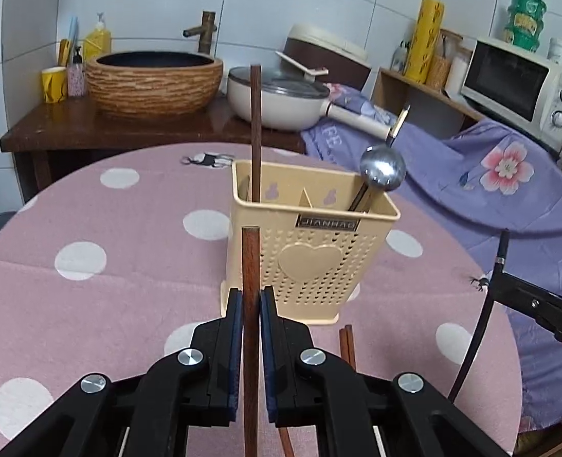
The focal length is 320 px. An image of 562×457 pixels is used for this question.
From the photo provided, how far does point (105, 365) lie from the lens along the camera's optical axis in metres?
0.241

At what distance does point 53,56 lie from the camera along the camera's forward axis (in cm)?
74.2

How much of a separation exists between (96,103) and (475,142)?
103.7 cm

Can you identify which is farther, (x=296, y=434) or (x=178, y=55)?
(x=178, y=55)

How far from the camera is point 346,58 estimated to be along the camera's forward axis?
2.919 feet

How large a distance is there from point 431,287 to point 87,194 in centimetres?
54.9

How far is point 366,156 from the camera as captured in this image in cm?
29.1

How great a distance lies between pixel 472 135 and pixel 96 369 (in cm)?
99.2

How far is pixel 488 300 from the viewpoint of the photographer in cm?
17.6

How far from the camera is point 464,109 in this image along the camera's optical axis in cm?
83.4

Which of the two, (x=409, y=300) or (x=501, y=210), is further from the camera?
(x=501, y=210)

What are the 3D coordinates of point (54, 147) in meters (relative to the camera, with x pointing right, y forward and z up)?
(-0.527, 0.583, 0.186)

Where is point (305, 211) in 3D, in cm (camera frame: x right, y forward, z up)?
(1.8, 23.6, 1.3)

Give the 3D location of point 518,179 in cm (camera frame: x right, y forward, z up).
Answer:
(62.0, 64.3, 11.6)

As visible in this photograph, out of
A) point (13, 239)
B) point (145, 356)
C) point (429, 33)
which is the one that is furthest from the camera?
point (429, 33)

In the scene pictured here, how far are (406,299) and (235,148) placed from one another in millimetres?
459

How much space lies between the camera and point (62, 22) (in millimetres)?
709

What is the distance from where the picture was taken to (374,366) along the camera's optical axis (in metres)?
0.310

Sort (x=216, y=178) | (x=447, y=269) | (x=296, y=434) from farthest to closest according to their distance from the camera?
(x=216, y=178)
(x=447, y=269)
(x=296, y=434)

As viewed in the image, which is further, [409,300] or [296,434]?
[409,300]

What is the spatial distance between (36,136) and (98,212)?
389 mm

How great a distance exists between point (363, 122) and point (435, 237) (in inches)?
14.38

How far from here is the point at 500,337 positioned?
14.49 inches
